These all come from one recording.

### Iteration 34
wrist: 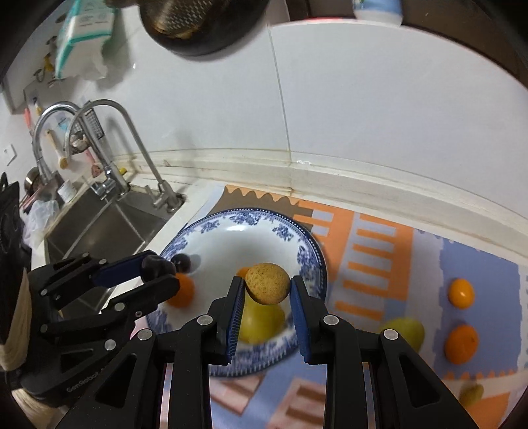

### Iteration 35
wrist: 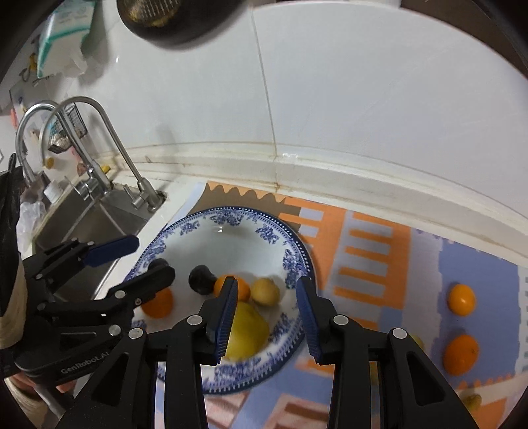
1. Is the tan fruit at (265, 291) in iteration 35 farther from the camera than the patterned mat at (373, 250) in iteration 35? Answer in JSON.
{"estimate": false}
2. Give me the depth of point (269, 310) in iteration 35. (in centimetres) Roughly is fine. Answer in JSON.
{"estimate_cm": 18}
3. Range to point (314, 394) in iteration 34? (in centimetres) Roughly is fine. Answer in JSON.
{"estimate_cm": 13}
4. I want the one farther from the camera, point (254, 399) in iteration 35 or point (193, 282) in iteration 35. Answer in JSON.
{"estimate": "point (193, 282) in iteration 35"}
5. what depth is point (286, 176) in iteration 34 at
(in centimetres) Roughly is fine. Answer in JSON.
{"estimate_cm": 30}
